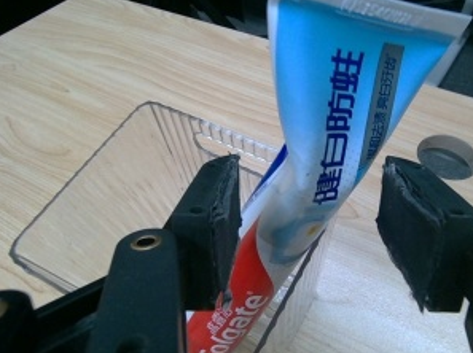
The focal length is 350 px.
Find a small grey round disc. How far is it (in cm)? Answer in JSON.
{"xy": [448, 156], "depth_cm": 29.8}
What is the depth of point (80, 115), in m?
0.34
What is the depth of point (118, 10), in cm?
47.5
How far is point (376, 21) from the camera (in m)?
0.09
